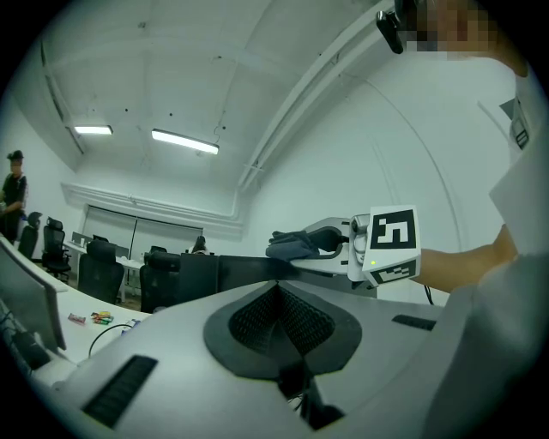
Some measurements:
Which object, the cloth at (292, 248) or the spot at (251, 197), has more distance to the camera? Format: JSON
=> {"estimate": "spot at (251, 197)"}
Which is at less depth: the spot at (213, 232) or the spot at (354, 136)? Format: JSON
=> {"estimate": "spot at (354, 136)"}
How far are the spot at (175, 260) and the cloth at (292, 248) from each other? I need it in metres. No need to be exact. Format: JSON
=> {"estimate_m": 1.5}
